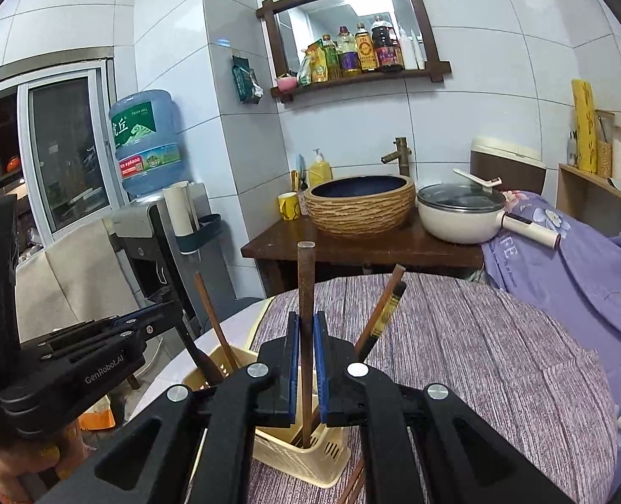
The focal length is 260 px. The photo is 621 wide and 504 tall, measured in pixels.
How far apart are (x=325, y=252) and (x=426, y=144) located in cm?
63.0

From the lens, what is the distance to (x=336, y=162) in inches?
43.95

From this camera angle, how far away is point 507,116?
0.719 m

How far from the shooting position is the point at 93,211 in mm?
817

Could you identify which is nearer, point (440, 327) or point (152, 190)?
point (440, 327)

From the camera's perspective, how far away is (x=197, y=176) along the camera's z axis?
3.080ft

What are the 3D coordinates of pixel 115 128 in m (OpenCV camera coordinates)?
(-0.702, -0.449, 0.666)

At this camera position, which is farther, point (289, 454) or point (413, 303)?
point (413, 303)

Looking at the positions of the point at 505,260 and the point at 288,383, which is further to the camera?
the point at 505,260

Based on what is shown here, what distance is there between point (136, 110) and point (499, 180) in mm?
1172

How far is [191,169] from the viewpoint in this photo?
3.070ft

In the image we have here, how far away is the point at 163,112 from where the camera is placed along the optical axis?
2.438ft

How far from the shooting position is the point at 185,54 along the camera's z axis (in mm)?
702

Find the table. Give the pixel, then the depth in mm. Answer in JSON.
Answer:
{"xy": [474, 359], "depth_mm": 321}

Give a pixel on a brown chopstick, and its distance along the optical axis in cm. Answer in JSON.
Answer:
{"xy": [306, 283], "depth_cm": 11.7}

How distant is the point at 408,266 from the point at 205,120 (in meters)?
0.846

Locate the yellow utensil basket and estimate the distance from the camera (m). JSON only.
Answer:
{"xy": [305, 457], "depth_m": 0.146}

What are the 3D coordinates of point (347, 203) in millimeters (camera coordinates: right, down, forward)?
(104, -138, 727)

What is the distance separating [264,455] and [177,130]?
1.084 m

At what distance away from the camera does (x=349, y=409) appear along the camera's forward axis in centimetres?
6.6
